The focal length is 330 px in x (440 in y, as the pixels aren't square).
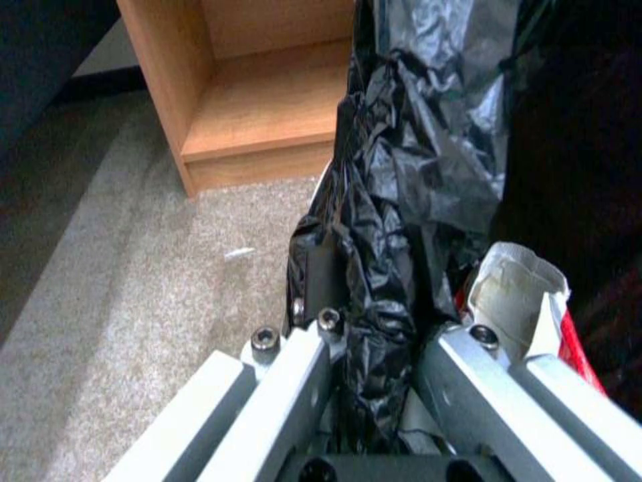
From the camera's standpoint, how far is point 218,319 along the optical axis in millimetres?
463

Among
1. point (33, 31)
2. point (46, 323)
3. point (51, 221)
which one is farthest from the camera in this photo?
point (51, 221)

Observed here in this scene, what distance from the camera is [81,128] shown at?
81.7cm

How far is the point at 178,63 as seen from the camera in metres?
0.578

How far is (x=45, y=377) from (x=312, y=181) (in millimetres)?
453

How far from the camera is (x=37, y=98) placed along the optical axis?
0.425 m

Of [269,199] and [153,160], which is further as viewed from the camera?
[153,160]

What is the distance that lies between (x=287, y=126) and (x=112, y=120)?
1.732 feet

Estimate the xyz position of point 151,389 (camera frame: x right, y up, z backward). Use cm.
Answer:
(-21.5, -14.2, -41.5)

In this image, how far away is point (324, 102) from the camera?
2.089 ft

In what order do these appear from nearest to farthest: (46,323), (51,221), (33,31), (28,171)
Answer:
(33,31)
(46,323)
(51,221)
(28,171)

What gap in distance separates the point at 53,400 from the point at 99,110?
0.652m

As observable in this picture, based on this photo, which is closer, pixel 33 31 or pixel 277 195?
pixel 33 31

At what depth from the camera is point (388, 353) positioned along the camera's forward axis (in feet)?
0.283

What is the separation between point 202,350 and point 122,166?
1.455ft

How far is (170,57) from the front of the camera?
1.815ft

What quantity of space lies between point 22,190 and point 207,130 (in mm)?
442

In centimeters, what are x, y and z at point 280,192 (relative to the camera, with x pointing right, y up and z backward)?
(-7.2, 6.7, -60.0)

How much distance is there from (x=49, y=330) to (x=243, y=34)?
59.1cm

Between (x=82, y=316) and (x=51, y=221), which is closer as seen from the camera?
(x=82, y=316)

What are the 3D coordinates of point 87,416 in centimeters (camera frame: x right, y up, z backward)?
(-29.0, -16.4, -40.5)

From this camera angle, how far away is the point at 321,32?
0.783 metres

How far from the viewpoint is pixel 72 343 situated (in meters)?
0.467
